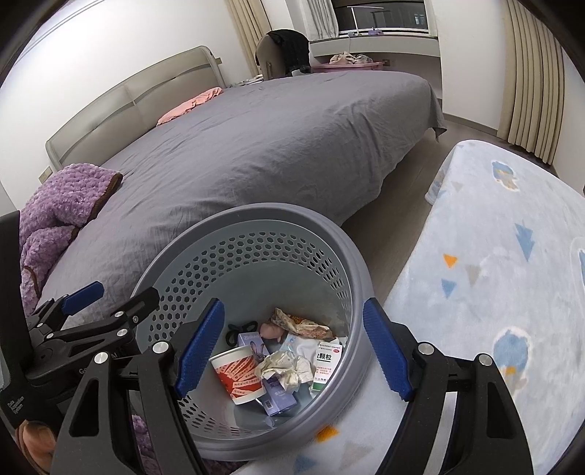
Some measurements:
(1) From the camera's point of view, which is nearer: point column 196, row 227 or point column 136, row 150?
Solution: point column 196, row 227
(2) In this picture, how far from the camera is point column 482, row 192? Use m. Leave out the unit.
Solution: 0.209
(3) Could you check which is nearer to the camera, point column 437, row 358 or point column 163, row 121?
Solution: point column 437, row 358
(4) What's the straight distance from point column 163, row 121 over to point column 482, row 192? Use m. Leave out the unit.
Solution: 2.168
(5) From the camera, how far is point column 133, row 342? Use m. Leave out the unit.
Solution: 0.090
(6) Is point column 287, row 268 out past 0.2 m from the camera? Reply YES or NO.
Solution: YES.
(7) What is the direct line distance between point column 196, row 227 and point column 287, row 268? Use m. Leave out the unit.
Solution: 0.135
